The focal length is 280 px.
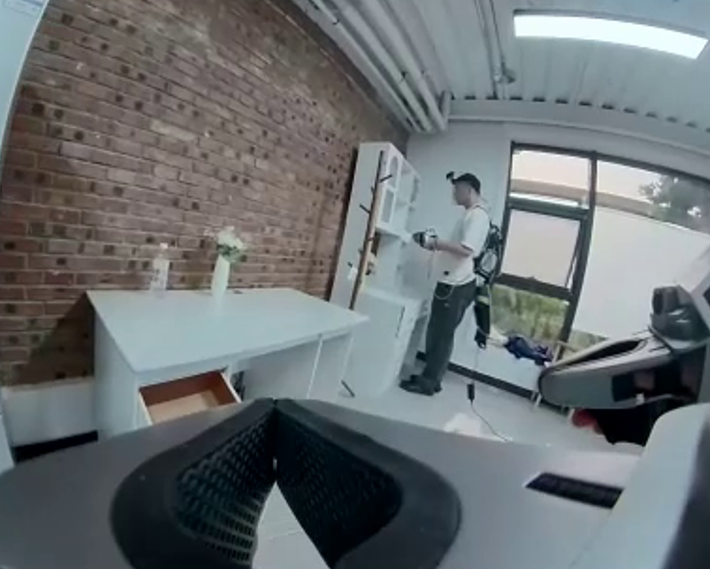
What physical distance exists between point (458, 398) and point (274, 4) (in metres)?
3.139

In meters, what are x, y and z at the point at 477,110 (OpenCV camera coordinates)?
(1.416, -1.812, 2.812)

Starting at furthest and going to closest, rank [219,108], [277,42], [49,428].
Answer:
[277,42]
[219,108]
[49,428]

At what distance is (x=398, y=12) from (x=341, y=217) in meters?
1.638

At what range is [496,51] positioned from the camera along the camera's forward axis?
6.344 ft

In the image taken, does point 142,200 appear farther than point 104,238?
Yes

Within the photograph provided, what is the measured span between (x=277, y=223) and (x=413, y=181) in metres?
1.662

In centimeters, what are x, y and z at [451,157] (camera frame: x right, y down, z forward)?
(111.4, -136.8, 305.9)

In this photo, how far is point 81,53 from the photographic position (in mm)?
474

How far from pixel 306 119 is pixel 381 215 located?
92.0cm

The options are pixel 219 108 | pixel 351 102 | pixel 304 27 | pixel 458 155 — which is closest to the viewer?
pixel 219 108

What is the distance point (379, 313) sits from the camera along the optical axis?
2.076 meters

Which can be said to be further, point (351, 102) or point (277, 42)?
point (351, 102)

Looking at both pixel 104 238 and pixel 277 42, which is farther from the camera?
pixel 277 42

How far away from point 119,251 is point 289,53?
1.434 metres

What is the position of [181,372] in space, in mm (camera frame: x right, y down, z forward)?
(-436, 241, 634)

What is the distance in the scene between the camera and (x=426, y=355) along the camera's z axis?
2.404 meters

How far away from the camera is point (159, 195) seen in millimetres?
919

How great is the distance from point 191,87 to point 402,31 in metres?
1.845

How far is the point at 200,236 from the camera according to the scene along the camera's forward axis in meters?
1.159

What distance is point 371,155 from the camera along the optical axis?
2.131m

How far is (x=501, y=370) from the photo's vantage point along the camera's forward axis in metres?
2.942

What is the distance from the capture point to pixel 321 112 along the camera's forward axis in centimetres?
171.3
